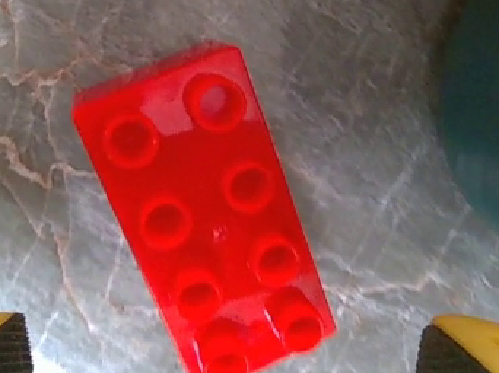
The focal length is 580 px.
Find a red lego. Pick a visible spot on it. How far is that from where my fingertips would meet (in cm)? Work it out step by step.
Where the fingertips would meet: pixel (223, 343), depth: about 9.4 cm
Red lego: pixel (175, 137), depth: about 10.1 cm
Ahead = object depth - fingertip depth = 10.1 - 9.4 = 0.7 cm
Right of the fingertips: about -0.8 cm
Down from the fingertips: about -3.4 cm
Straight-line distance = sqrt(ahead^2 + right^2 + down^2) = sqrt(0.7^2 + (-0.8)^2 + (-3.4)^2) = 3.6 cm
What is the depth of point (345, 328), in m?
0.141
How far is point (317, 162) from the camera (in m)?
0.130
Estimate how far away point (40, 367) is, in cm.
12.5
